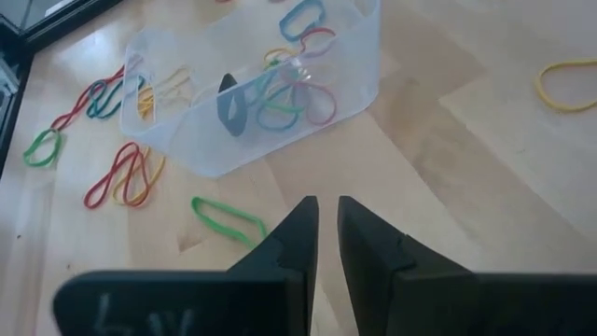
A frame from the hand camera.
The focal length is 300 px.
Quick one: depth of the spot at [457, 36] in centimetres? Roughly is fine.
26 cm
Work out whether the bin at [270, 89] or the spot at [54, 105] is the more distant one.
the spot at [54, 105]
Along the camera's optical axis, how much farther is the spot at [293, 33] than the spot at [509, 46] in centimetres? Roughly is fine.
10 cm
Could you figure out which of the spot at [315, 127] and the spot at [403, 175] is farther away?
the spot at [315, 127]
distance the bin at [270, 89] and the spot at [509, 46]
[centimetres] Roughly is fine.
19 cm
distance camera the spot at [169, 210]
[centimetres] Roughly is fine.
27 cm
How far is the spot at [169, 210] away from the spot at [315, 127] in centimetres? Roughly is fine.
15 cm
